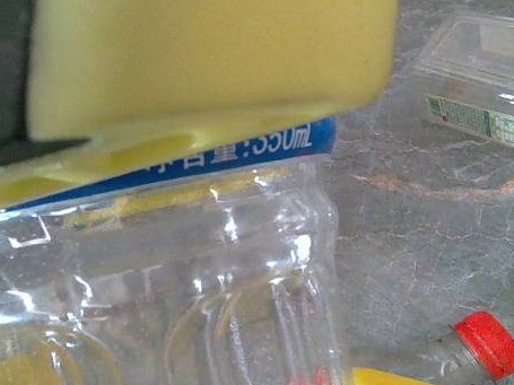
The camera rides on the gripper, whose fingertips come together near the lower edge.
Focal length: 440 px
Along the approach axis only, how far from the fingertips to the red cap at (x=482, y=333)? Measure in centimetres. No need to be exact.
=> about 9 cm
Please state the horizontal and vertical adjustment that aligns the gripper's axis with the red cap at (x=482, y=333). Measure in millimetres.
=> 128 mm to the right, 65 mm down
